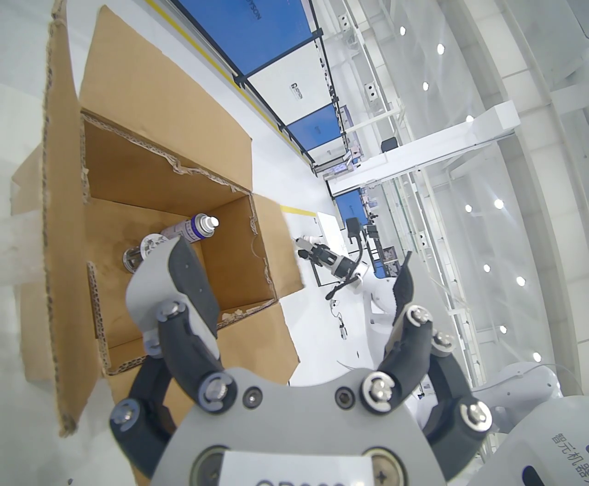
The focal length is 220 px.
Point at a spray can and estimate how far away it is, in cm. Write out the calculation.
Position in the image: (201, 227)
Edge pixels: (186, 220), (195, 240)
Size in pixels = sqrt((195 - 186)^2 + (240 - 220)^2) = 22 px
Real size: about 3.9 cm
Distance = focal length * real size / size in pixels = 220 * 3.9 / 22 = 39.0 cm
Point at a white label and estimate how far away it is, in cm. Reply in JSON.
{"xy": [242, 468], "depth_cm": 4.6}
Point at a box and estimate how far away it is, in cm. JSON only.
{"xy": [146, 152], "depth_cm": 25.4}
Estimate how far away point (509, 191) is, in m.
4.660
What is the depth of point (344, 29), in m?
4.614
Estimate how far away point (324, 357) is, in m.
2.846
